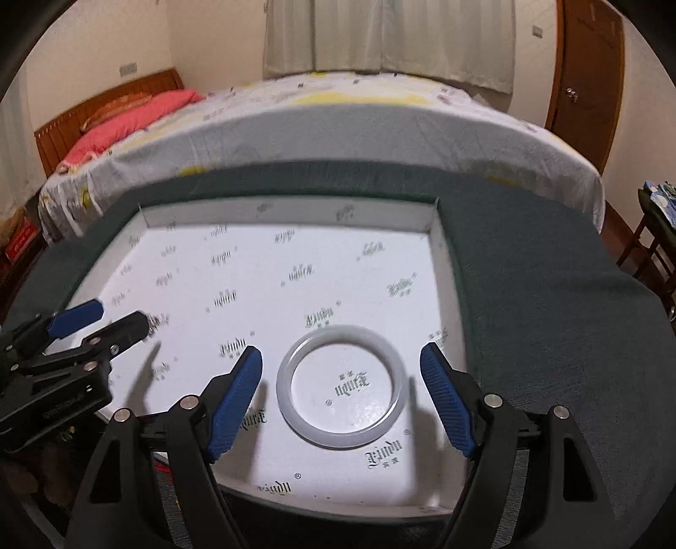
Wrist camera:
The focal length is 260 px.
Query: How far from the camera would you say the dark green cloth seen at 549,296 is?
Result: 6.6 in
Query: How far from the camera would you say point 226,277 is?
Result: 7.5 in
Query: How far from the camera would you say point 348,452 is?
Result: 4.3 in
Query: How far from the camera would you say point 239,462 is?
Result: 4.1 in
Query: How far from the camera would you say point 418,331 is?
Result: 6.0 in
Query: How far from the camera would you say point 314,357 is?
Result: 5.7 in
